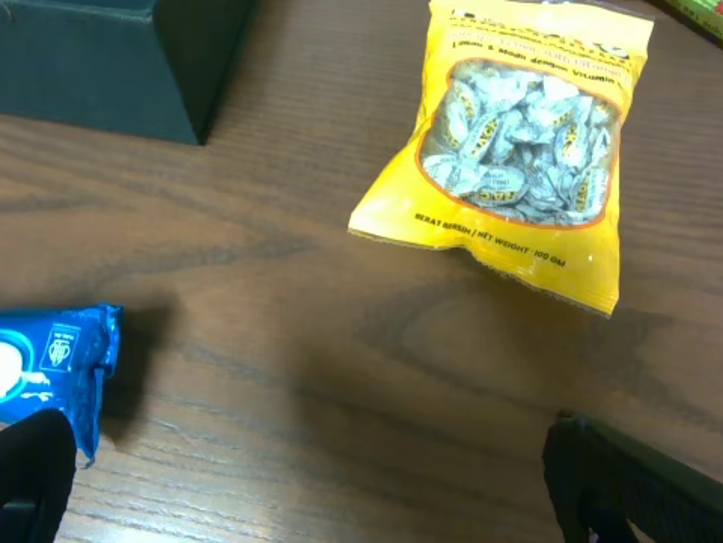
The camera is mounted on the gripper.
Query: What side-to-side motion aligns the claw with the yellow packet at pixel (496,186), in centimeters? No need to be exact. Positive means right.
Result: 8
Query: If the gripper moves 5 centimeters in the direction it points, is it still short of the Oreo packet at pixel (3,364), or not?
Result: Yes.
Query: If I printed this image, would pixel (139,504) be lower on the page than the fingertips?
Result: Yes.
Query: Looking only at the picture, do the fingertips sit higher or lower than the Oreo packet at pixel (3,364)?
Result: Lower.
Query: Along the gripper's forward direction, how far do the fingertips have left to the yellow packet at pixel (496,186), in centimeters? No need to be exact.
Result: 13
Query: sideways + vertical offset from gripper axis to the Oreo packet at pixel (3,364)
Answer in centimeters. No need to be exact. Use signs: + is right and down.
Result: [-11, 3]
